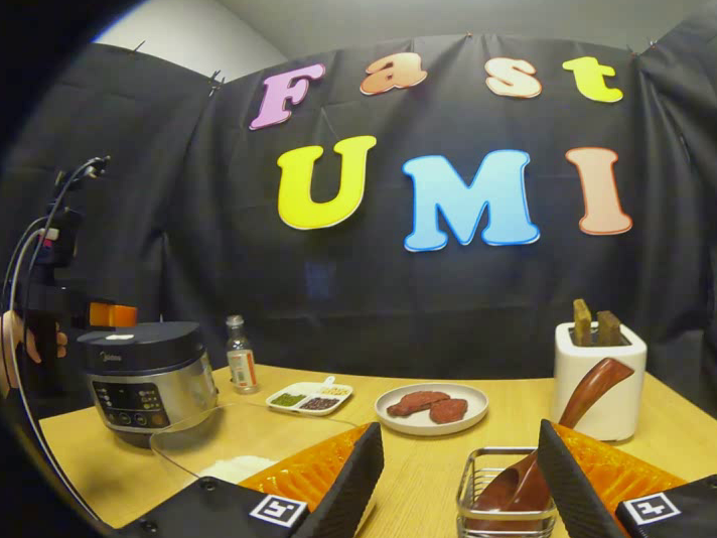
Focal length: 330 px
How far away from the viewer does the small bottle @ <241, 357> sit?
70.0 centimeters
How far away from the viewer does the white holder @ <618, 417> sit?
26.7 centimeters
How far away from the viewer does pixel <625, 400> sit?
26.5 centimeters
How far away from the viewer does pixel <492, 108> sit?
83.0 centimeters
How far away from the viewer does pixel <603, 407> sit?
28.0 centimeters
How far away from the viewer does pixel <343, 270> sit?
90.4 centimeters
